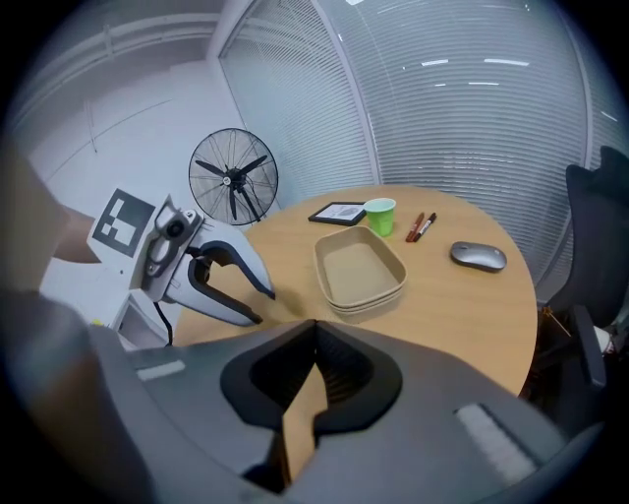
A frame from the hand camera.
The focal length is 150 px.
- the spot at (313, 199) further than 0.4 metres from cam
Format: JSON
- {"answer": true}
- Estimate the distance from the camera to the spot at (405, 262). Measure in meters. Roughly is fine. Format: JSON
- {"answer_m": 0.26}
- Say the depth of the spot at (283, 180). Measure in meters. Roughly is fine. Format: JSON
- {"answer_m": 1.27}
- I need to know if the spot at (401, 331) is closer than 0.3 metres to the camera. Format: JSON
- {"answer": true}
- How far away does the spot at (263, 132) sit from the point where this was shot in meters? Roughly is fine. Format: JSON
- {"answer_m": 1.03}
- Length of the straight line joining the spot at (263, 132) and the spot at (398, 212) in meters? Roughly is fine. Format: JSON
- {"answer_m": 1.27}
